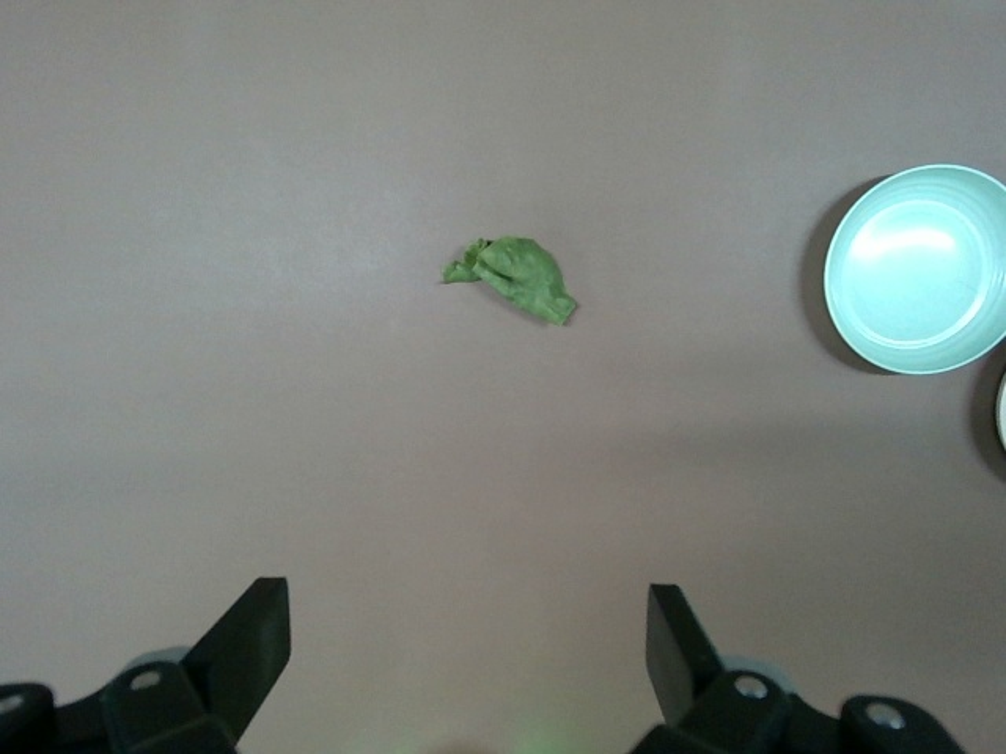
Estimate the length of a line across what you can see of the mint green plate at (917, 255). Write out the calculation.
Real span ≈ 19.6 cm
Opposite edges: (914, 168), (914, 373)
Apparent span = 373 - 168 = 205 px
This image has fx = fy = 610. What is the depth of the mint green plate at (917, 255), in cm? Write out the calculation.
Distance from the camera = focal length × real span / apparent span = 610 × 19.6 / 205 = 58.3 cm
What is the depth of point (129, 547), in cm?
68.1
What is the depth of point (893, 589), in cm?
66.0
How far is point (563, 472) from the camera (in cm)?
65.0
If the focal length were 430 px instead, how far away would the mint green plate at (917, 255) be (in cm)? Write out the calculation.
Distance from the camera = focal length × real span / apparent span = 430 × 19.6 / 205 = 41.1 cm
